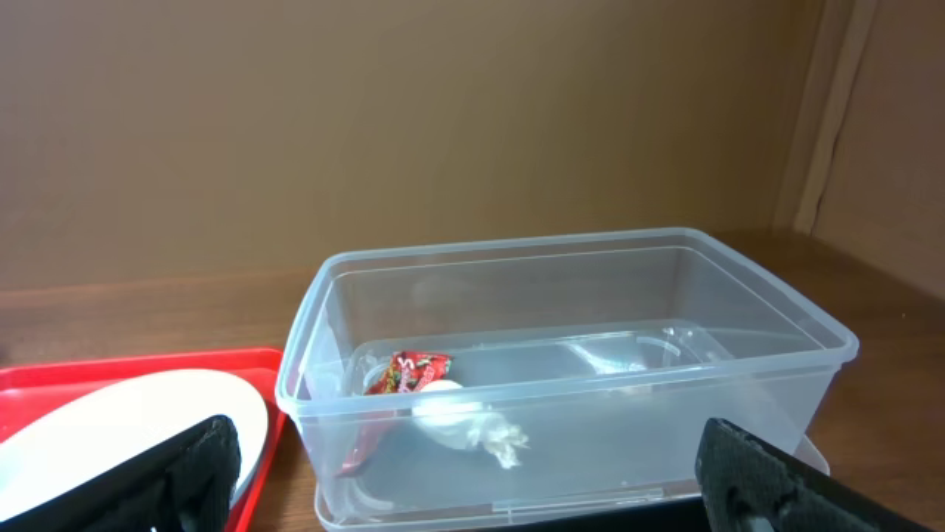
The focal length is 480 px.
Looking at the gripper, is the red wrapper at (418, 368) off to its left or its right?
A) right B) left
B
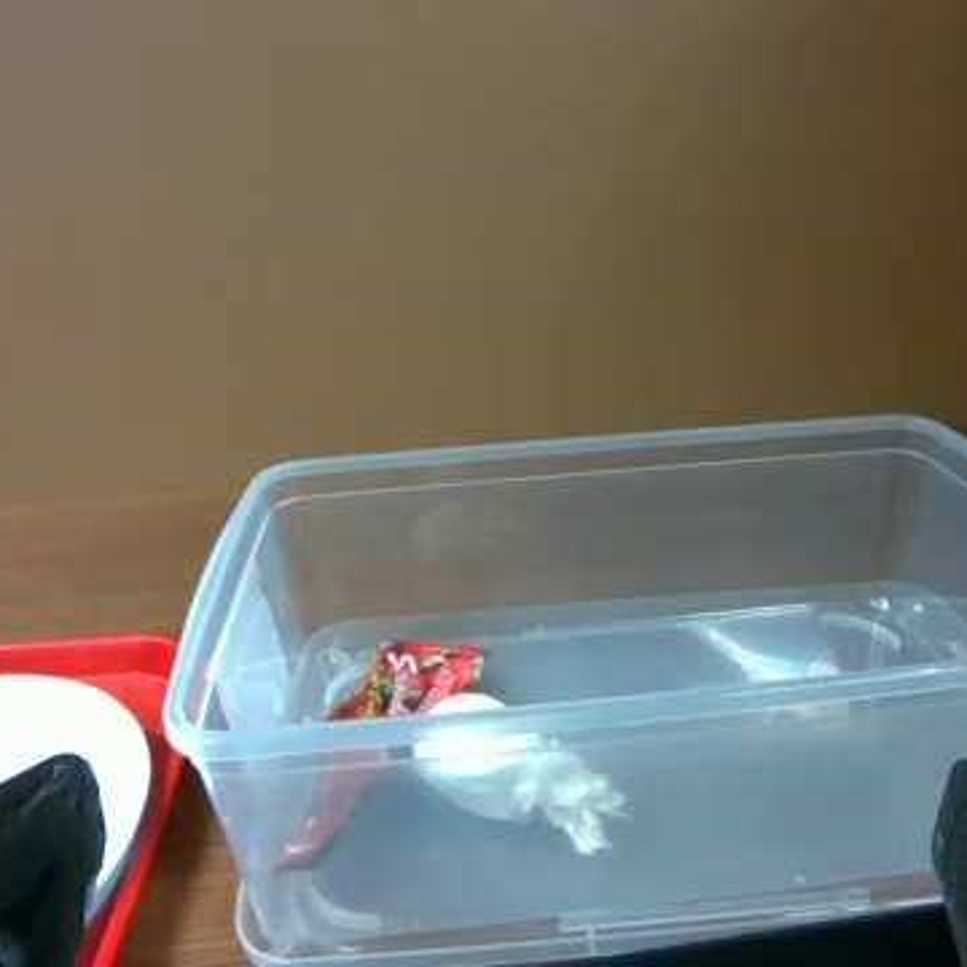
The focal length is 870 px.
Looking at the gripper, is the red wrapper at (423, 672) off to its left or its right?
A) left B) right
A
